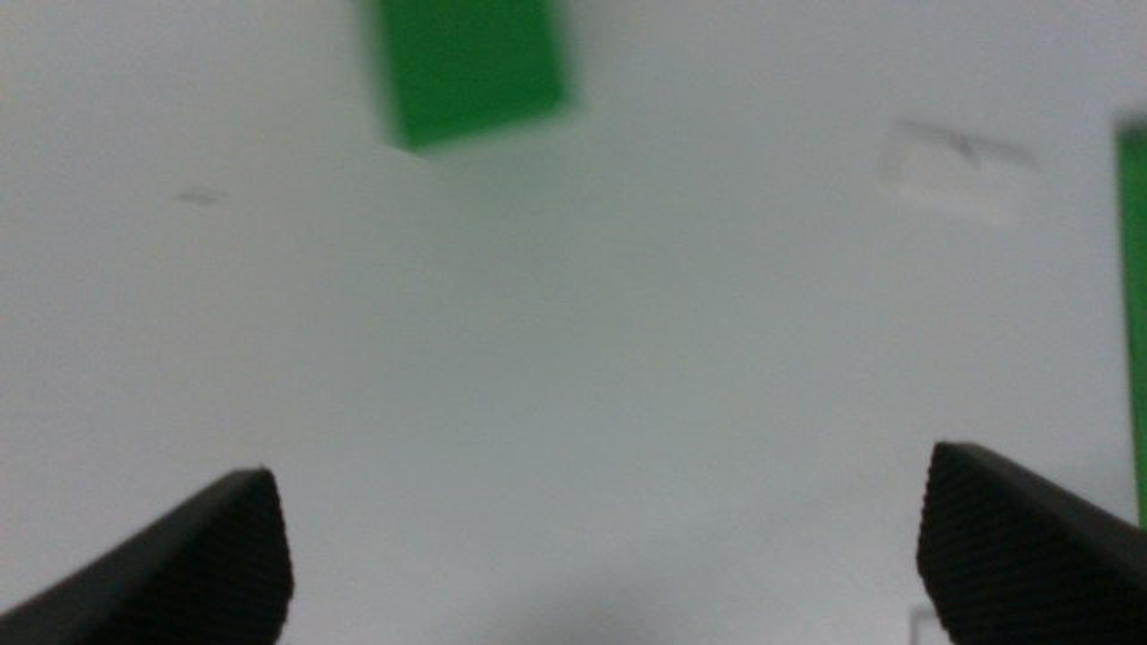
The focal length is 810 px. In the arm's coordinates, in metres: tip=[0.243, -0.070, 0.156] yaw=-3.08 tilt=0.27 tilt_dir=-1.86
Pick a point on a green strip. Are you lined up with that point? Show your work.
Green strip: pixel (1135, 305)
Spot straight below the gripper: (547, 373)
Gap right in the picture ≈ 0.209 m
Gap up in the picture ≈ 0.023 m
Picture right, in the arm's axes = (cos(yaw), sin(yaw)) = (cos(-3.08), sin(-3.08)) = (-0.998, -0.062)
Picture up, in the arm's axes = (-sin(yaw), cos(yaw)) = (0.062, -0.998)
Move = gap right × picture right + gap up × picture up = 0.209 × (-0.998, -0.062) + 0.023 × (0.062, -0.998) = (-0.207, -0.036) m
Target = tip + move = (0.243, -0.070) + (-0.207, -0.036) = (0.036, -0.106) m
Length of the move = √((-0.207)² + (-0.036)²) = 0.210 m
Lined up (within 0.02 m)? 0.210 ≥ 0.02, so no
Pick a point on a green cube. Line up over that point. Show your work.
Green cube: pixel (470, 68)
Spot straight below the gripper: (547, 373)
Gap right in the picture ≈ -0.023 m
Gap up in the picture ≈ 0.091 m
Picture right, in the arm's axes = (cos(yaw), sin(yaw)) = (cos(-3.08), sin(-3.08)) = (-0.998, -0.062)
Picture up, in the arm's axes = (-sin(yaw), cos(yaw)) = (0.062, -0.998)
Move = gap right × picture right + gap up × picture up = -0.023 × (-0.998, -0.062) + 0.091 × (0.062, -0.998) = (0.029, -0.089) m
Target = tip + move = (0.243, -0.070) + (0.029, -0.089) = (0.272, -0.159) m
Length of the move = √(0.029² + (-0.089)²) = 0.094 m
Lined up before moving (within 0.02 m)? 0.094 ≥ 0.02, so no
